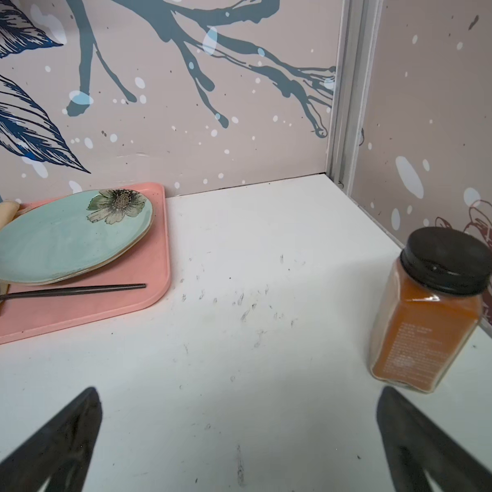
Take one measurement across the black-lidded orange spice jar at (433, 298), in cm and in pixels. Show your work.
Real span ≈ 10.8 cm
Edges: (406, 386), (455, 230)
Apparent span = √((455 - 406)² + (386 - 230)²) = 164 px
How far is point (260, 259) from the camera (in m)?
0.324
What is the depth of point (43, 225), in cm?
38.4
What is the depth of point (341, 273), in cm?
29.8
